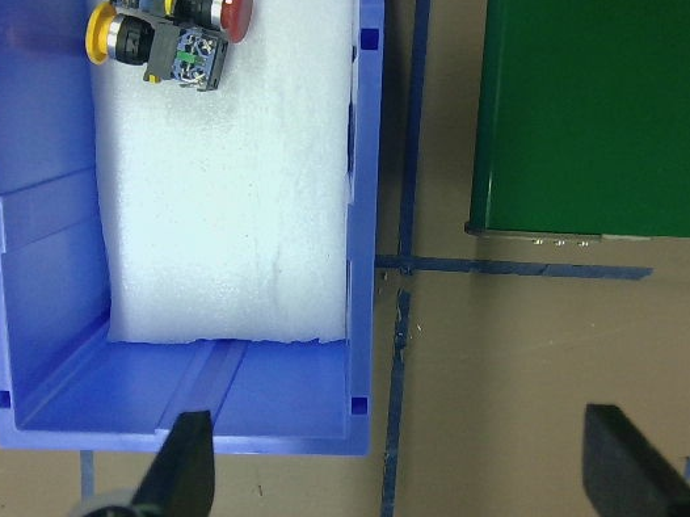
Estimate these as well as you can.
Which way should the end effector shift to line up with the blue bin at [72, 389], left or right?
Left
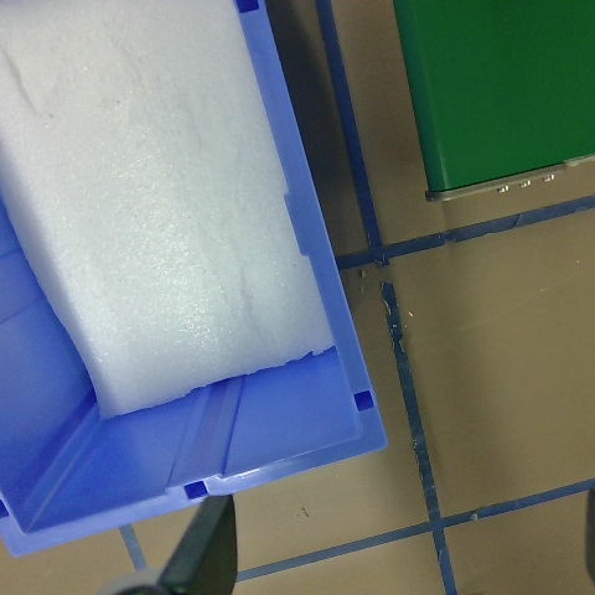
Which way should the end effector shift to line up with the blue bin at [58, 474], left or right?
Left
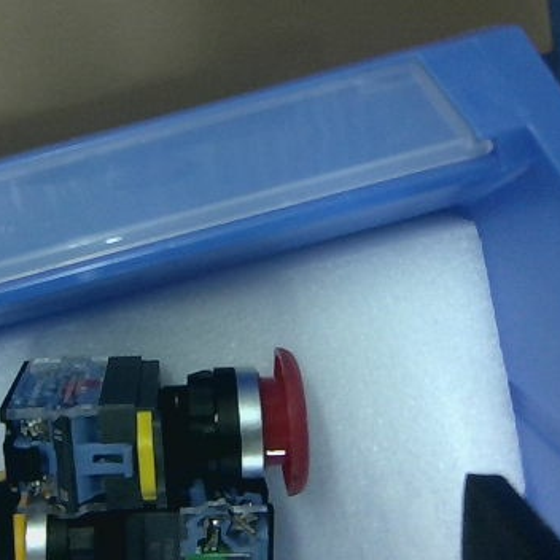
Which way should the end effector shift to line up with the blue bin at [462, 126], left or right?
Right
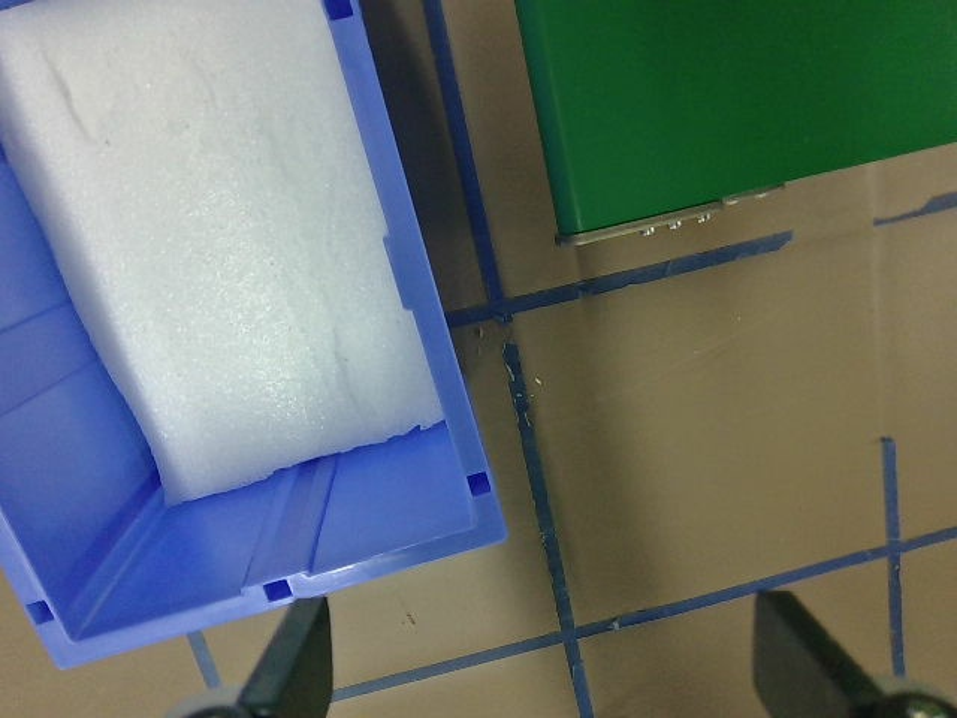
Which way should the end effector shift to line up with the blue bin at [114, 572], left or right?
Left
